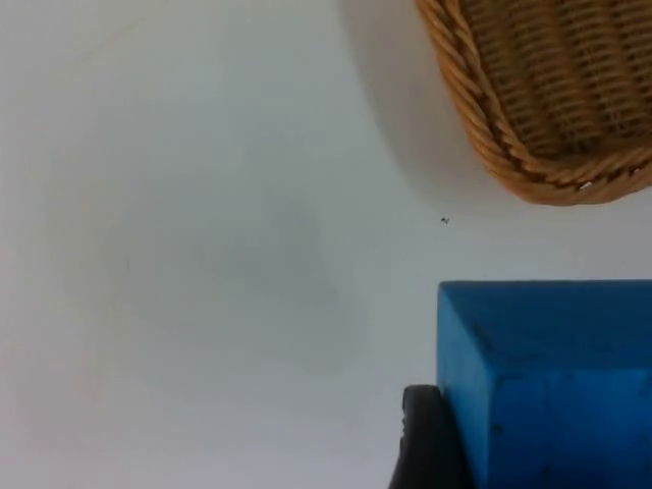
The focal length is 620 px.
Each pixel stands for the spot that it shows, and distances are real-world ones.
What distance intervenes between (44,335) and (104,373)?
3.4cm

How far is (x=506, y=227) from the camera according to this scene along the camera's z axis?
295mm

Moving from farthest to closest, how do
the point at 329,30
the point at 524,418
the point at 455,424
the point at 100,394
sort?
the point at 329,30
the point at 100,394
the point at 455,424
the point at 524,418

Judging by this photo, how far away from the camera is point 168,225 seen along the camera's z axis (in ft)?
0.987

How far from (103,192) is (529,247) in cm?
20.5

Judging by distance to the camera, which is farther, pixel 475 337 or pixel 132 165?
pixel 132 165

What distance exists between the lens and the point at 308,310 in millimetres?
292

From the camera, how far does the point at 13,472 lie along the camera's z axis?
0.929 ft

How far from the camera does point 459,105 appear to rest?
0.241 metres

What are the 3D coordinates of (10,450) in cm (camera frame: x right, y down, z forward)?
(-14.4, 8.8, 28.5)

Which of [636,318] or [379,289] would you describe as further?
[379,289]

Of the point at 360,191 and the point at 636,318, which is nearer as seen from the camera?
the point at 636,318

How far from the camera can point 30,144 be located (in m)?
0.310

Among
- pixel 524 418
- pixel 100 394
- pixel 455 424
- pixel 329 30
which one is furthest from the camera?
pixel 329 30

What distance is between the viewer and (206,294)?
0.294 metres

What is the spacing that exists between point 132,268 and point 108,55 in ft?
0.361

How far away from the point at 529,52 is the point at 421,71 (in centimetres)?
5.1

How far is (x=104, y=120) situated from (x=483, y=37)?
18.8cm

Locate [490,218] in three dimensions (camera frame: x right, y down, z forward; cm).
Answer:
(7.6, -1.8, 29.6)

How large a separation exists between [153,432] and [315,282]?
0.100 meters

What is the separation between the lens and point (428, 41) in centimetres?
31.3

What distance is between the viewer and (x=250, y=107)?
1.017 feet

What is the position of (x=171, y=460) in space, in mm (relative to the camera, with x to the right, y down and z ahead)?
(-71, 92, 282)
